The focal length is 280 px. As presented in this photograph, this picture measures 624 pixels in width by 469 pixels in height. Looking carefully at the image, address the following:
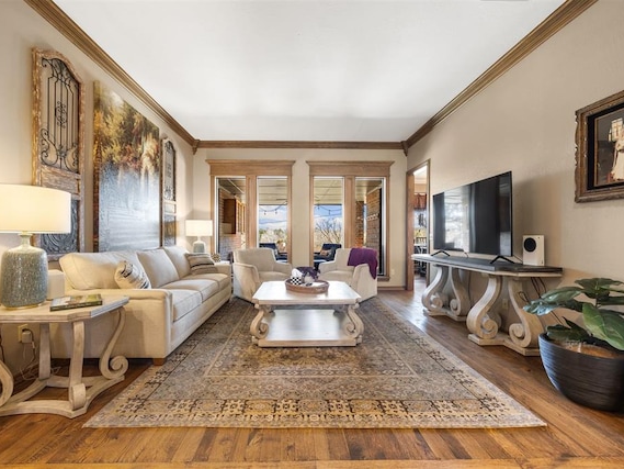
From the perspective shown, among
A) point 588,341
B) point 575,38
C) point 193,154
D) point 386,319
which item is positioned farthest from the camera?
point 193,154

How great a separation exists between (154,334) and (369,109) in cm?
384

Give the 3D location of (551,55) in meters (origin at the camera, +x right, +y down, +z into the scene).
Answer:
(2.07, -1.55, 2.53)

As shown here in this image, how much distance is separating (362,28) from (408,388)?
114 inches

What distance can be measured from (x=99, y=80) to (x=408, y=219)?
5.12 meters

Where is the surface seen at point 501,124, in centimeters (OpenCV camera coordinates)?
(204, -118, 313)

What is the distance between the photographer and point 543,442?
1.51 meters

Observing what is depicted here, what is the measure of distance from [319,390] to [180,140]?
4.72m

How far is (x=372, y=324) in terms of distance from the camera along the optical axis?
11.0ft

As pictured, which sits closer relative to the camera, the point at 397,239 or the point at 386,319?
the point at 386,319

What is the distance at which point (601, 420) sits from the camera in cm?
170

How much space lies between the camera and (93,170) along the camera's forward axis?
280 cm

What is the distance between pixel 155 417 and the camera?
1.61m

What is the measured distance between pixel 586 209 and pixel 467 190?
111 cm

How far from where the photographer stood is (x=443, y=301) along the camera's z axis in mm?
3907

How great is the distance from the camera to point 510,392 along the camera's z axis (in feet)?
6.44

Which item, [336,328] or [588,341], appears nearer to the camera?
[588,341]

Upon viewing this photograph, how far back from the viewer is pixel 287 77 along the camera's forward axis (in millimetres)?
3253

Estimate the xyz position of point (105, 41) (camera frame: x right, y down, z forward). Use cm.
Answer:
(-196, -184, 262)

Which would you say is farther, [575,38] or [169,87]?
[169,87]

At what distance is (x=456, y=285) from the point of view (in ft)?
12.0

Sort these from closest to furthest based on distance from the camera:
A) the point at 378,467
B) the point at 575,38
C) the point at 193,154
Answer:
the point at 378,467, the point at 575,38, the point at 193,154

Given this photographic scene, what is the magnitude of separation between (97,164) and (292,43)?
228 centimetres
